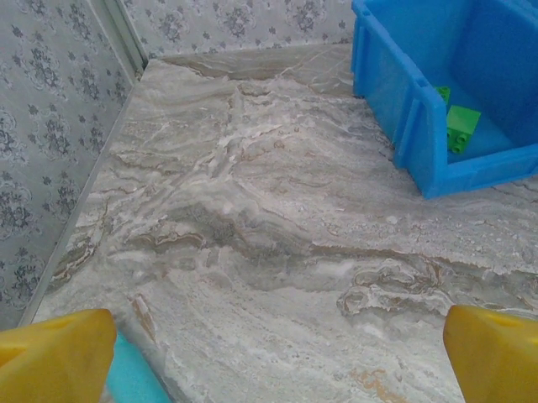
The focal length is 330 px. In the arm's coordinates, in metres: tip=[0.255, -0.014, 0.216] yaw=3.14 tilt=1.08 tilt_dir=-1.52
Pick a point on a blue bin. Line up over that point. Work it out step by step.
Blue bin: pixel (472, 46)
Spot straight below the gripper: (304, 400)
Offset right in the image ≈ 0.225 m
Offset up in the image ≈ 0.360 m
Image right, in the arm's axes = (cos(yaw), sin(yaw)) = (cos(3.14), sin(3.14)) = (-1.000, 0.002)
Image up, in the arm's axes = (-sin(yaw), cos(yaw)) = (-0.002, -1.000)
Move = offset right · image right + offset up · image up = 0.225 · (-1.000, 0.002) + 0.360 · (-0.002, -1.000) = (-0.226, -0.360) m
Target = tip + move = (0.255, -0.014) + (-0.226, -0.360) = (0.029, -0.374) m
Length of the move = √((-0.226)² + (-0.360)²) = 0.425 m
Lined up before the move (within 0.02 m)? 0.425 ≥ 0.02, so no
